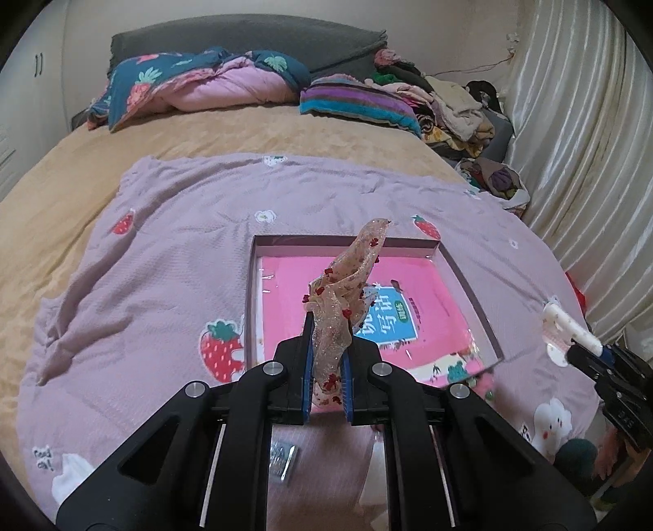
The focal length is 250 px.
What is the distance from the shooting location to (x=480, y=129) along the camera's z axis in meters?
1.38

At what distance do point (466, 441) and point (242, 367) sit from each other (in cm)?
23.7

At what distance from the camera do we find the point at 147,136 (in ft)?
2.11

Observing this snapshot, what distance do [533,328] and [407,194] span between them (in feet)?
1.33

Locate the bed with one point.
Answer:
(61, 172)

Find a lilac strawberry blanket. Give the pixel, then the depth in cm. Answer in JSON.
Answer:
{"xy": [163, 244], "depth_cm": 29.7}

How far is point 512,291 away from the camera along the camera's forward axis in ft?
1.27

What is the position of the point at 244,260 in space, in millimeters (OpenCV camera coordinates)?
(-110, 0, 326)

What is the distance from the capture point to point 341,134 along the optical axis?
0.82 m

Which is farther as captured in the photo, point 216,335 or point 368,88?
point 368,88

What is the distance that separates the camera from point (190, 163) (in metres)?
0.47

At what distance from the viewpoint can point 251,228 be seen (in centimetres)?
36.9

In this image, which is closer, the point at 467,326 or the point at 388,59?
the point at 467,326

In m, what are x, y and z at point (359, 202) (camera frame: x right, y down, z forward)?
(0.066, -0.114, 0.485)

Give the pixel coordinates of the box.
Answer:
(347, 241)

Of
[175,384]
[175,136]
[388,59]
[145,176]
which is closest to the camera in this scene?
[175,384]

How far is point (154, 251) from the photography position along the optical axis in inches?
11.18

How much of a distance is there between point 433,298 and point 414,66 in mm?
2011

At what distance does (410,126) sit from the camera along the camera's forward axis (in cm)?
106.4

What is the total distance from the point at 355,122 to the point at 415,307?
0.94 metres
